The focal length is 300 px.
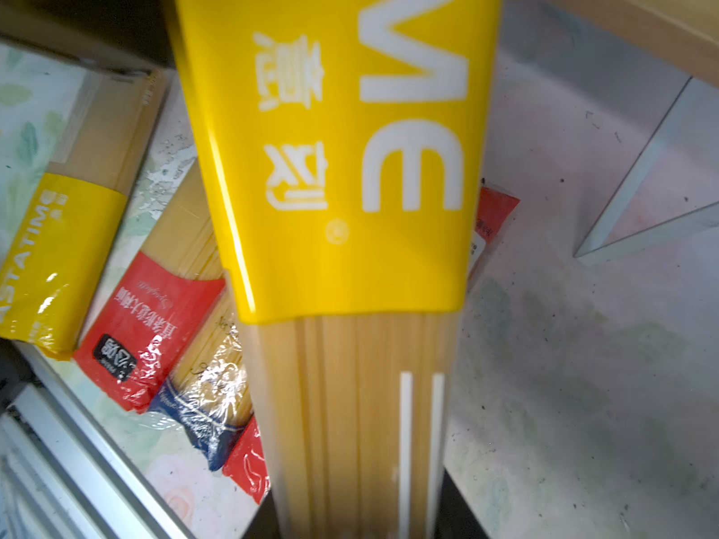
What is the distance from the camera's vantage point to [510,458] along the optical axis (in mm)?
228

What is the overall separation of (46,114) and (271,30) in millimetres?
451

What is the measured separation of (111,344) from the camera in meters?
0.242

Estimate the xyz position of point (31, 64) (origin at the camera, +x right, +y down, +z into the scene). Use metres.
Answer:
(-0.374, -0.217, 0.341)

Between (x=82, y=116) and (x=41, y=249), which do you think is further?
(x=82, y=116)

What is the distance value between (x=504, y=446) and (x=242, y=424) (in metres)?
0.199

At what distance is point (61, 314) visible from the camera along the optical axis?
0.259 metres

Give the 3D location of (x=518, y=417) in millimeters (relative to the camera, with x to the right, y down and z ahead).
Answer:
(122, 106, 233)

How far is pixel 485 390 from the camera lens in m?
0.238

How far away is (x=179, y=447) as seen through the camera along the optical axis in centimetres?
24.6

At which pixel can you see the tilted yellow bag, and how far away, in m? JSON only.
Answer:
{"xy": [339, 186], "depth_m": 0.051}

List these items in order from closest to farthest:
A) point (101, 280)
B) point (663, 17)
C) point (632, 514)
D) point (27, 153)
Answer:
point (663, 17) < point (632, 514) < point (101, 280) < point (27, 153)

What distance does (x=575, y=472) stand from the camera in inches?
8.78

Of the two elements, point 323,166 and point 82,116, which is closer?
point 323,166

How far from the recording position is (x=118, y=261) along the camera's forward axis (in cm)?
28.7

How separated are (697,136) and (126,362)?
506mm

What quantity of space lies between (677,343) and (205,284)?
0.371 m

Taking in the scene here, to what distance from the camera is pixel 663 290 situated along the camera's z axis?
0.798ft
